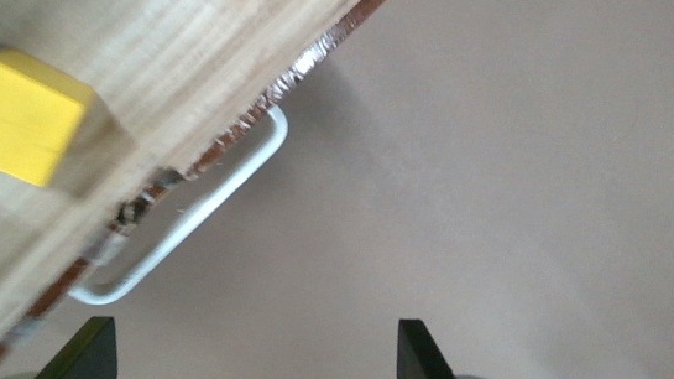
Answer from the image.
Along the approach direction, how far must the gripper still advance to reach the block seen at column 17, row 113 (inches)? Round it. Looks like 3in.
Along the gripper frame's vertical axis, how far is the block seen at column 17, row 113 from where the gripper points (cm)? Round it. It's 8cm up.
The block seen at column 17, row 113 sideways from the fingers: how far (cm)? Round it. It's 12cm to the left.
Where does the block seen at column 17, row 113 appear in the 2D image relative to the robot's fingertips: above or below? The block seen at column 17, row 113 appears above the robot's fingertips in the 2D image.
